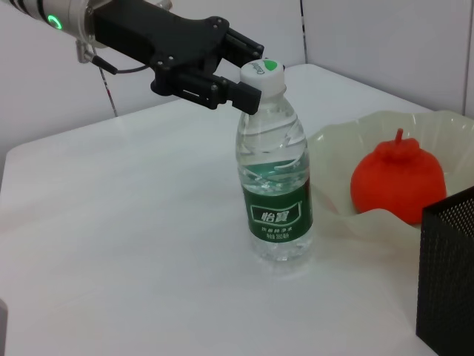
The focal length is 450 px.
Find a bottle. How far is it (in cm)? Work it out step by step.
Position in the image: (278, 193)
Edges: (261, 60), (283, 260)
Apparent span = sqrt((283 - 261)^2 + (260 - 60)^2) = 201 px
Physical span ≈ 18.0 cm
Depth = focal length * physical span / apparent span = 450 * 18.0 / 201 = 40.3 cm
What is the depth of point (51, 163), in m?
0.704
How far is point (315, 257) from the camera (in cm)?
41.6
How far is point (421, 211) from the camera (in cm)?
41.4
